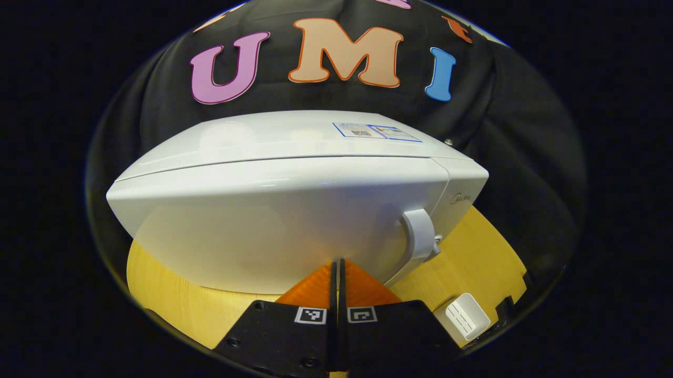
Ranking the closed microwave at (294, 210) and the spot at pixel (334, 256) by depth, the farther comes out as the spot at pixel (334, 256).
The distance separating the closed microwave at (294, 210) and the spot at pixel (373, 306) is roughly 2.9 inches.
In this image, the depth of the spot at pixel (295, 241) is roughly 4.1 inches.
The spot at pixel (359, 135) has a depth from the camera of 5.7 inches.
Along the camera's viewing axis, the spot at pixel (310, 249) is 4.5 inches out.
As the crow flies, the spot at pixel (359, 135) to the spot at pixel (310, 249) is 4.6 inches.
